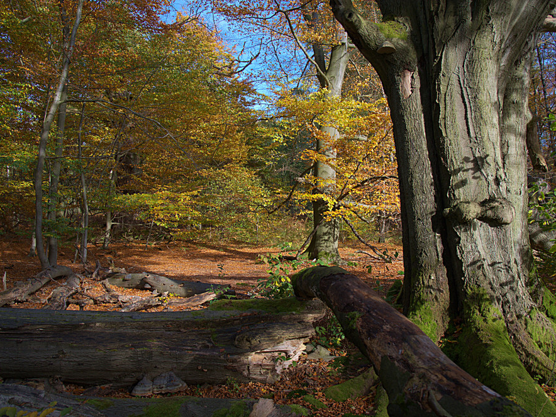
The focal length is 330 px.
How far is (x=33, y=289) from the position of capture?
5.76m

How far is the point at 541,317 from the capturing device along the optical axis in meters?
2.70

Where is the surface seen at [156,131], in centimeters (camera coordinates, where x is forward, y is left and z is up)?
(1155, 418, 267)

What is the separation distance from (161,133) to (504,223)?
11100 mm

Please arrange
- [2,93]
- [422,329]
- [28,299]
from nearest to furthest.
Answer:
1. [422,329]
2. [28,299]
3. [2,93]

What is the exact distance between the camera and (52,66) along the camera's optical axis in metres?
7.98

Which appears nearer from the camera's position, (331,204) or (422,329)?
(422,329)

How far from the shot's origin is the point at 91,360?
2918 millimetres

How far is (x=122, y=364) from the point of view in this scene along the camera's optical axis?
293cm

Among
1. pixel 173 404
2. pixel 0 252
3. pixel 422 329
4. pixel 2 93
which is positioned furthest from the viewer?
pixel 0 252

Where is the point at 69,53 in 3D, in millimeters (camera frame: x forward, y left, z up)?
(7156, 4463, 3327)

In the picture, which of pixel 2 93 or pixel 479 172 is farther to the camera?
pixel 2 93

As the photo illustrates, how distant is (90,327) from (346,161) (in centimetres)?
730

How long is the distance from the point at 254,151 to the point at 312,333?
15.5 meters

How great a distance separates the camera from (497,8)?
9.84 feet

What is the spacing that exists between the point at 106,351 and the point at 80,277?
167 inches

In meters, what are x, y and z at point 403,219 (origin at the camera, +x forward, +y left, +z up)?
(3.23, -1.21, -0.11)

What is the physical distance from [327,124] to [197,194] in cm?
737

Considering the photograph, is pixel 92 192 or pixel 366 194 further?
pixel 92 192

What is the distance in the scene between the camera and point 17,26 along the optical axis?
7.32 metres

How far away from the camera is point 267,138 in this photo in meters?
16.6

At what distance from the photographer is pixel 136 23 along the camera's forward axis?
31.7 feet

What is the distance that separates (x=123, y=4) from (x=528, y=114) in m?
10.2
